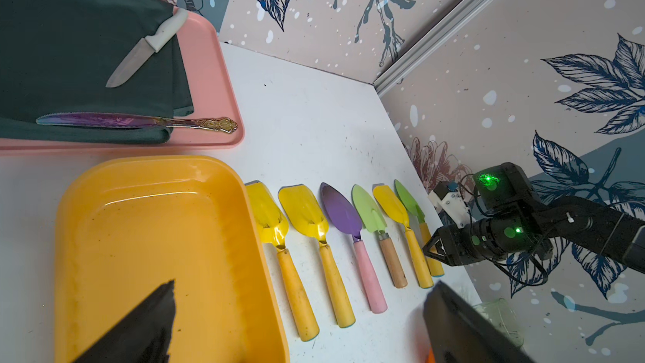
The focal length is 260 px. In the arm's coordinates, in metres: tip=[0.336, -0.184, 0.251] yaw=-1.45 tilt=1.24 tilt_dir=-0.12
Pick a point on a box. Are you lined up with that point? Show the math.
Box: at (63, 241)
Going straight down, the gripper lands at: (161, 344)
Error right in the picture ≈ -0.098 m
Error up in the picture ≈ 0.050 m
Picture right, in the arm's axes = (cos(yaw), sin(yaw)) = (cos(-1.45), sin(-1.45)) = (0.121, -0.993)
Picture up, in the arm's axes = (-sin(yaw), cos(yaw)) = (0.993, 0.121)
Move = error right * picture right + error up * picture up = -0.098 * (0.121, -0.993) + 0.050 * (0.993, 0.121) = (0.038, 0.103) m
New position = tip + move = (0.336, -0.184) + (0.038, 0.103) = (0.374, -0.081) m
Length of the move = sqrt(0.038^2 + 0.103^2) = 0.110 m
Lined up (within 0.02 m)? 0.110 >= 0.02, so no
